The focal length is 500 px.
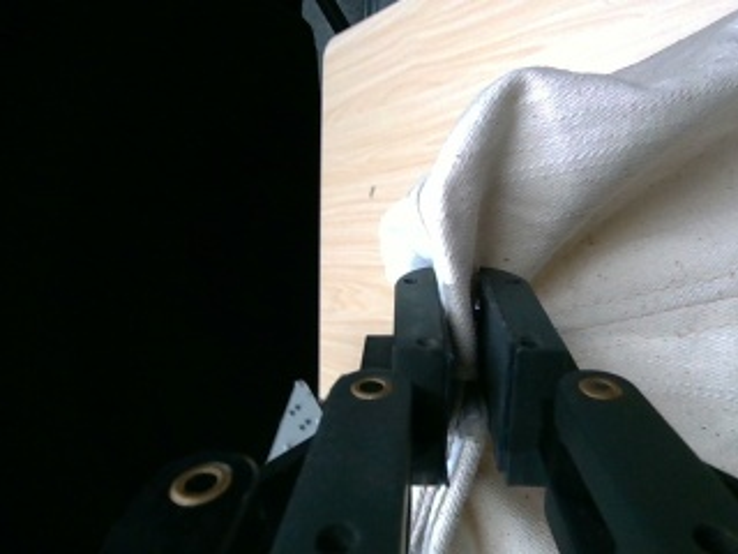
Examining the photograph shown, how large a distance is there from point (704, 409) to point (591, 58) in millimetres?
339

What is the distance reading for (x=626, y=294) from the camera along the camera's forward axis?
16.3 cm

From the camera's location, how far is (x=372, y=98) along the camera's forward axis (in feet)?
2.018

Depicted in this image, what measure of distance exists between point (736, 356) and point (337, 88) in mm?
610

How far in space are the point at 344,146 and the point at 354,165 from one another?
3.3 cm

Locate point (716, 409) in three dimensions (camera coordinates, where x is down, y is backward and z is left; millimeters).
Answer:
(43, -152, -113)

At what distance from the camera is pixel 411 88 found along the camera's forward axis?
56.2 cm

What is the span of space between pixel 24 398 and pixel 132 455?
0.504 feet

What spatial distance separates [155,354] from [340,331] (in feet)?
0.882

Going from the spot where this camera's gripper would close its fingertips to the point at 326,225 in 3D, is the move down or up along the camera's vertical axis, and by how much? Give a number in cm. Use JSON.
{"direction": "up", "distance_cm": 7.7}

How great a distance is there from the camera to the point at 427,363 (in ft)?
0.265

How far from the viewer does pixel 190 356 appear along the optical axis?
75.4 centimetres

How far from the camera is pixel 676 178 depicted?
0.515 ft

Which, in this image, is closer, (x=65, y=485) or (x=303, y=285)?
(x=65, y=485)

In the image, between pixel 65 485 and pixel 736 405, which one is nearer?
pixel 736 405

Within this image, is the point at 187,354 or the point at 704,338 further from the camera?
the point at 187,354

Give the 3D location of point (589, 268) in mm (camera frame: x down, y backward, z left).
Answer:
(-3, -167, -76)

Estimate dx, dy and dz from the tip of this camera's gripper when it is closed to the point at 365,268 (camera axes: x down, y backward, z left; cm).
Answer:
(-1.7, -51.6, 2.2)

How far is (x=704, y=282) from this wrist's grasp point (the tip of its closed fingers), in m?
0.100

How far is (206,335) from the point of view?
0.768 meters

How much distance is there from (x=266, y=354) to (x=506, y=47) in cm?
57.5

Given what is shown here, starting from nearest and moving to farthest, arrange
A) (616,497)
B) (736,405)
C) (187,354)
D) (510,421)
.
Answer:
(616,497) < (510,421) < (736,405) < (187,354)

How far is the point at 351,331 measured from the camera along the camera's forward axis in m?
0.648

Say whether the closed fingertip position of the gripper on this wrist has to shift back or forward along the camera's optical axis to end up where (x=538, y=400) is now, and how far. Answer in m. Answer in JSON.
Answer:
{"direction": "back", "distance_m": 0.033}

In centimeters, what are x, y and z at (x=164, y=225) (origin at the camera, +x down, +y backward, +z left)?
(-7.3, -73.0, 28.4)

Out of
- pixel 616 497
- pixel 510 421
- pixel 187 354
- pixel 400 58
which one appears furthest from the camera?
pixel 187 354

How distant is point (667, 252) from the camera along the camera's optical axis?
0.159 meters
